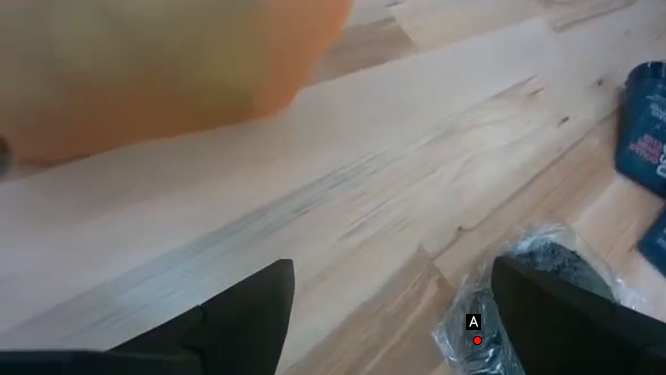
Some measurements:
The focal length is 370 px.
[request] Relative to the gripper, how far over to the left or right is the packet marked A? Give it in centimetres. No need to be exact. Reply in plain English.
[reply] I'd say 4 cm to the right.
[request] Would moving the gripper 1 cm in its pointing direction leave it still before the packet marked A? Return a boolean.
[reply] true
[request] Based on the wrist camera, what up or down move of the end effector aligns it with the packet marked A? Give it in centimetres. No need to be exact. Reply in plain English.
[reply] Around 5 cm down, I think.
